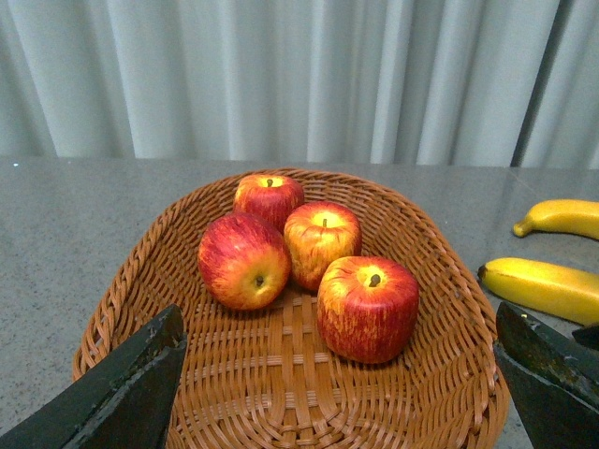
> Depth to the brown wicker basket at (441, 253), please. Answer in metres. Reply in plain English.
From where the picture was taken, the brown wicker basket at (441, 253) is about 0.279 metres away.
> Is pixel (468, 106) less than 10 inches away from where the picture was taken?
no
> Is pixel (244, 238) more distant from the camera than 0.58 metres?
no
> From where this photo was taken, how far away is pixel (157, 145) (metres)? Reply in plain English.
Measured from the camera, pixel (157, 145) is 0.644 metres away.
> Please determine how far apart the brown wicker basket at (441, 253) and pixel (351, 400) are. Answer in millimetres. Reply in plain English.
A string stretched from the brown wicker basket at (441, 253) to pixel (351, 400) would measure 124 millimetres.
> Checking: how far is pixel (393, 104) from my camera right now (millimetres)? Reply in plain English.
From the lens, pixel (393, 104) is about 596 millimetres away.
